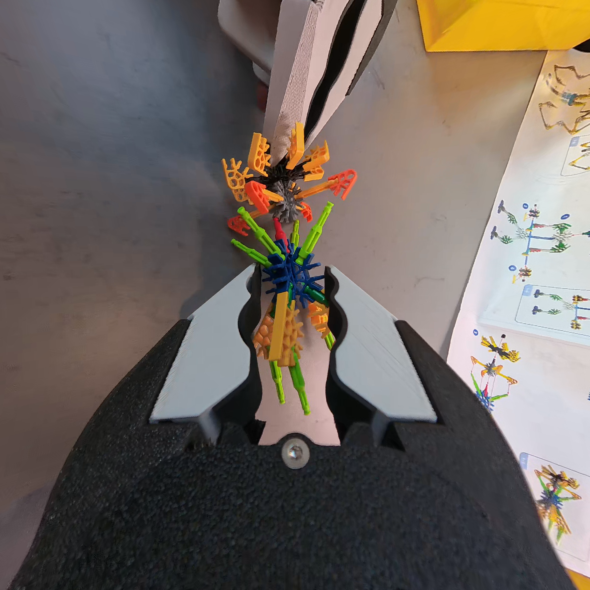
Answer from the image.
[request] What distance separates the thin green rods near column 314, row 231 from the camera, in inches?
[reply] 5.4in
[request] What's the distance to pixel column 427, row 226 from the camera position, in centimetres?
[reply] 23.0cm
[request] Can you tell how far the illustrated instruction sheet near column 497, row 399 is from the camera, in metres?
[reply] 0.243m
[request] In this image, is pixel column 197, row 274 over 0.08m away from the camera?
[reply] yes
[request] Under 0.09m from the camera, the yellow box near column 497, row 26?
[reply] no
